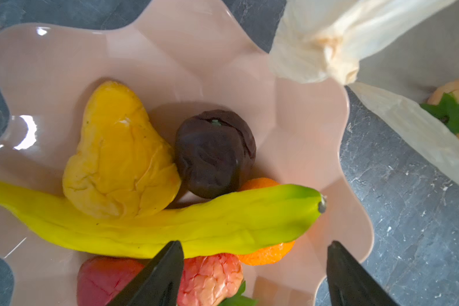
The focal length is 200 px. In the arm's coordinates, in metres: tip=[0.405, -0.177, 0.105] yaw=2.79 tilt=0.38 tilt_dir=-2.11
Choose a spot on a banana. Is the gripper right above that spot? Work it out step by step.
Banana: pixel (164, 224)
Where the gripper would land: (250, 242)
Gap right in the image: about -0.056 m
Gap up in the image: about -0.005 m, ignoring height (the point only appears above the landing spot because of the viewpoint)
Image right, in the arm's axes = (cos(yaw), sin(yaw)) = (cos(2.79), sin(2.79)) = (-0.939, 0.344)
Image up, in the arm's axes = (-sin(yaw), cos(yaw)) = (-0.344, -0.939)
Move = gap right * image right + gap up * image up = -0.056 * (-0.939, 0.344) + (-0.005) * (-0.344, -0.939) = (0.054, -0.015) m
Goal = tip + move = (0.405, -0.177) + (0.054, -0.015) = (0.459, -0.192) m
Distance to move = sqrt(0.054^2 + (-0.015)^2) = 0.056 m
Lined up (within 0.02 m)? 0.056 >= 0.02, so no
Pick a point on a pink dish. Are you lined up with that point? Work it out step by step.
Pink dish: pixel (182, 34)
Where the gripper would land: (250, 242)
Gap right in the image: about -0.040 m
Gap up in the image: about 0.111 m
Image right, in the arm's axes = (cos(yaw), sin(yaw)) = (cos(2.79), sin(2.79)) = (-0.939, 0.344)
Image up, in the arm's axes = (-sin(yaw), cos(yaw)) = (-0.344, -0.939)
Move = gap right * image right + gap up * image up = -0.040 * (-0.939, 0.344) + 0.111 * (-0.344, -0.939) = (-0.001, -0.118) m
Goal = tip + move = (0.405, -0.177) + (-0.001, -0.118) = (0.404, -0.295) m
Distance to move = sqrt((-0.001)^2 + (-0.118)^2) = 0.118 m
Lined up (within 0.02 m)? 0.118 >= 0.02, so no
